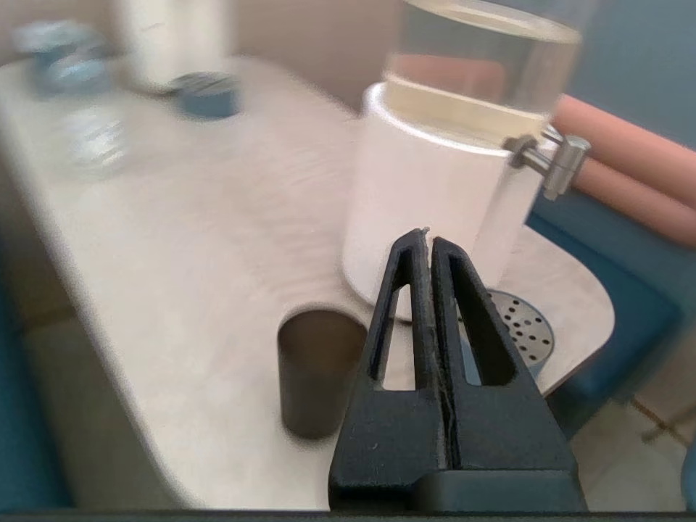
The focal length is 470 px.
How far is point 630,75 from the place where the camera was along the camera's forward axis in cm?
115.9

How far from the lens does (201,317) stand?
569 mm

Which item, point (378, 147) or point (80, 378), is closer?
point (378, 147)

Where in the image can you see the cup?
[317,370]

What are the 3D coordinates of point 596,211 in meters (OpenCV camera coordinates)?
(0.725, -0.145, 1.342)

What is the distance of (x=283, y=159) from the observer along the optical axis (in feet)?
3.070

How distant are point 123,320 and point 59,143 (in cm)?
49.1

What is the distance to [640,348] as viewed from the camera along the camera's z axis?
1074 mm

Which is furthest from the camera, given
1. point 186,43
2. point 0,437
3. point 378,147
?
point 186,43

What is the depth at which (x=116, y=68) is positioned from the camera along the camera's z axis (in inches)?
46.52

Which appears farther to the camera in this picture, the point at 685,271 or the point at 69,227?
the point at 685,271

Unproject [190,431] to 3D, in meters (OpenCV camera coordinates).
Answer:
(-0.143, 0.155, 0.444)

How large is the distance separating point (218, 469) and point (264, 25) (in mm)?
1266

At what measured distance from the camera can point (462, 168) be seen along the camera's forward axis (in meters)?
0.461

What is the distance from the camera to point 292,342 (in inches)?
16.67

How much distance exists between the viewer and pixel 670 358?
1333 millimetres

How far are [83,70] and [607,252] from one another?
1.393 meters

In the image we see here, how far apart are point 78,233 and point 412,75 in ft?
1.638
